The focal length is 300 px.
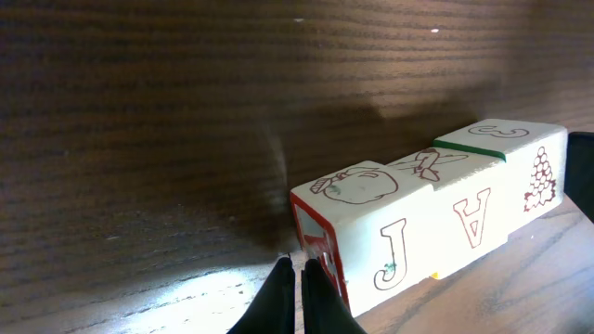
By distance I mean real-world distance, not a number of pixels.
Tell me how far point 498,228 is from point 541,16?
0.093m

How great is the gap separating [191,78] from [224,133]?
0.016 meters

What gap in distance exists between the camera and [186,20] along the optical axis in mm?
68

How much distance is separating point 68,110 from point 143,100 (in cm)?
1.5

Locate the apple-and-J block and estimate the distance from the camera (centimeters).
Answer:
(371, 233), 7.3 centimeters

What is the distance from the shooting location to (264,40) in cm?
7.7

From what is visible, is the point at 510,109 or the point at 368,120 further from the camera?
the point at 510,109

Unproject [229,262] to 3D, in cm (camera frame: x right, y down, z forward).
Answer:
(-2.2, 3.0, 9.4)

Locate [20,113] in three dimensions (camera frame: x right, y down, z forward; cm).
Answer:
(-5.7, -1.1, 6.1)

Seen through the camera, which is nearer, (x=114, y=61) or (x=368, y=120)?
(x=114, y=61)

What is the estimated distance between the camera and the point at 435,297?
6.17 inches

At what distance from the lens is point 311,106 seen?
0.292 ft

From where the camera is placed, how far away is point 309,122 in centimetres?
9.0

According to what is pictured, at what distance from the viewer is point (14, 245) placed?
0.222 feet

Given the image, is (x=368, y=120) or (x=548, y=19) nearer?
(x=368, y=120)

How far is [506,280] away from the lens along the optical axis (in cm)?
18.8

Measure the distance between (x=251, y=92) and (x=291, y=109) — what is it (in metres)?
0.013

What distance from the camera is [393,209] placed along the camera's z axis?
74 mm
